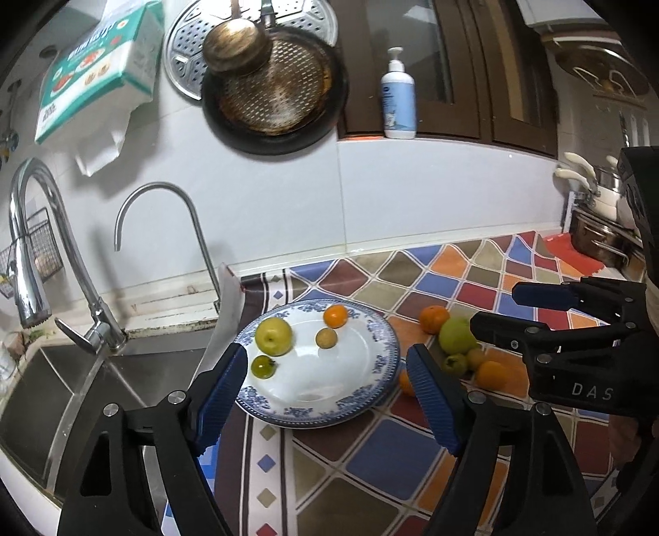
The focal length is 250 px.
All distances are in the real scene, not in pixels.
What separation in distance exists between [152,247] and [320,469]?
452 mm

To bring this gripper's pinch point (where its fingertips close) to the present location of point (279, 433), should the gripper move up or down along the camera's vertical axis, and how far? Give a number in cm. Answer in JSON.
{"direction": "down", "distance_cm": 12.0}

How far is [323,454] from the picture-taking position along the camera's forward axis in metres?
0.195

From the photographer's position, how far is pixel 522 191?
462mm

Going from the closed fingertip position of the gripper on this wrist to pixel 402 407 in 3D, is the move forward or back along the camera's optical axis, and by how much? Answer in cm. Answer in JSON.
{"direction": "forward", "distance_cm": 10.0}

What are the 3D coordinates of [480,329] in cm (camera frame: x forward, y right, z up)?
(12.4, 8.9, -2.9)

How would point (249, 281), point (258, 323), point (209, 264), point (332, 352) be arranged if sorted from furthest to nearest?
point (249, 281)
point (258, 323)
point (209, 264)
point (332, 352)

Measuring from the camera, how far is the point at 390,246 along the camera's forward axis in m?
0.472

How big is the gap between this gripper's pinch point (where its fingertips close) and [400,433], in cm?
15.3

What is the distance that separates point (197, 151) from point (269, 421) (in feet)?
1.307

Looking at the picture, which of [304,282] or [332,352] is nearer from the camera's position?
[332,352]

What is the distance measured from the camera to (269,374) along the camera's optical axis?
27.8 cm

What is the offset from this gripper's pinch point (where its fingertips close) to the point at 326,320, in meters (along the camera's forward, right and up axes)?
(0.215, 0.001, -0.021)

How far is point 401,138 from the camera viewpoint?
394 mm

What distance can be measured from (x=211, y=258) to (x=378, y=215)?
1.032 ft

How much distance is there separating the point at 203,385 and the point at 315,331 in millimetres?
274

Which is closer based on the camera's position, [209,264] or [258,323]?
[209,264]

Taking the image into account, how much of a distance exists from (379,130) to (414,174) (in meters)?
0.116

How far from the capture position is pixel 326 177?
0.398 meters

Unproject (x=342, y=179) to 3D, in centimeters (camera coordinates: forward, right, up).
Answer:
(40.3, 2.8, 17.0)

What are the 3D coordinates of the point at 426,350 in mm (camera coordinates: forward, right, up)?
(101, 44, -31)

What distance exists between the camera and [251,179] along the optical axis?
1.240 ft

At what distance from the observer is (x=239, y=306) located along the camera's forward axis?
0.403 meters

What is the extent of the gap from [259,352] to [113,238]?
0.384 m

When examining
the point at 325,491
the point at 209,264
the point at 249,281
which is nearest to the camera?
the point at 325,491

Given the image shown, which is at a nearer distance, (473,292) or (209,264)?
(209,264)

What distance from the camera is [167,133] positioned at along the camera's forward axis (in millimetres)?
306
